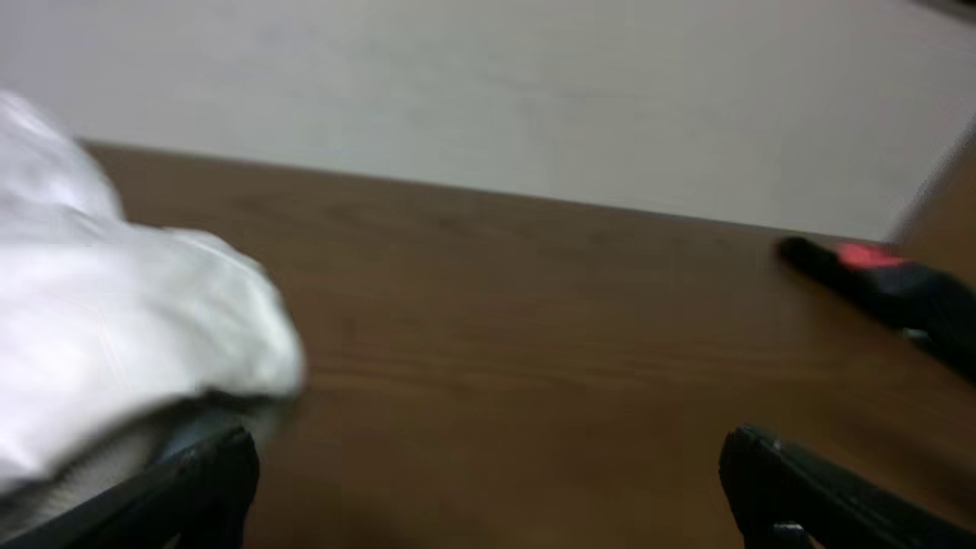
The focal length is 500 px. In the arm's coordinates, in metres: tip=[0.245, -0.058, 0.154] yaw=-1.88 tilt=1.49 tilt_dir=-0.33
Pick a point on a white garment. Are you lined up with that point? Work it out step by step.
White garment: pixel (144, 319)
Going straight down, the gripper lands: below the picture
Offset right in the picture ≈ -0.121 m
Offset up in the picture ≈ 0.088 m
Picture right, in the arm's axes = (cos(yaw), sin(yaw)) = (cos(-1.88), sin(-1.88)) = (-0.304, -0.953)
Picture up, in the arm's axes = (-sin(yaw), cos(yaw)) = (0.953, -0.304)
Move = offset right × picture right + offset up × picture up = -0.121 × (-0.304, -0.953) + 0.088 × (0.953, -0.304) = (0.121, 0.089) m
New position = tip + move = (0.245, -0.058) + (0.121, 0.089) = (0.366, 0.031) m
Length of the move = √(0.121² + 0.089²) = 0.150 m
Lined up (within 0.02 m)? 0.150 ≥ 0.02, so no
